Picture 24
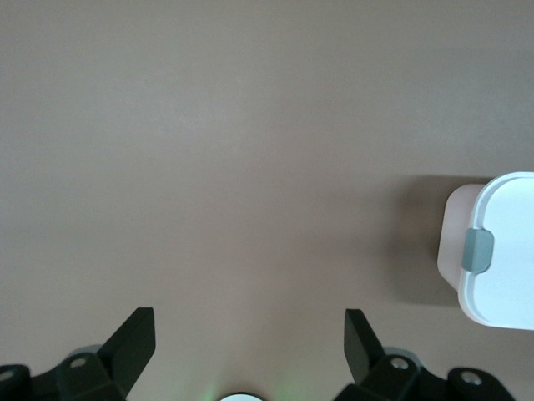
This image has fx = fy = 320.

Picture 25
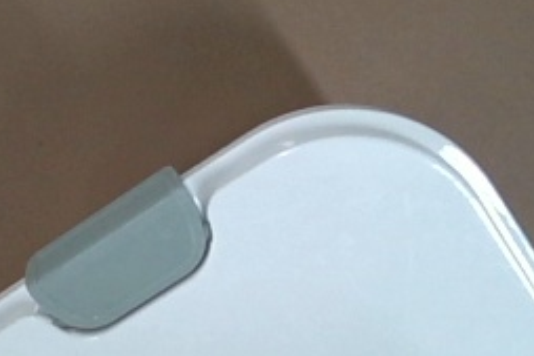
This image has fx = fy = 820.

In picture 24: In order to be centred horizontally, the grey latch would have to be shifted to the left.
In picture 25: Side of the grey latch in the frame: left.
